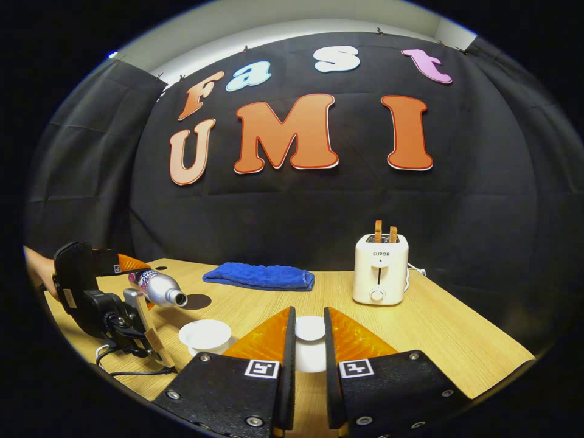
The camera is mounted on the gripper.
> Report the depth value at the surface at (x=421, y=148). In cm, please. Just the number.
43.5
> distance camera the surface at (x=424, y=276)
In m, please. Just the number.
0.447
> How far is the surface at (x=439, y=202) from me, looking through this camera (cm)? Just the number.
44.7
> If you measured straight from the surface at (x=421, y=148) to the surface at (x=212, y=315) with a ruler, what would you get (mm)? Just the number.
734
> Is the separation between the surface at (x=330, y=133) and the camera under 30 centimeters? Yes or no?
no
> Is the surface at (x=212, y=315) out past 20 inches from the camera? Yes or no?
no
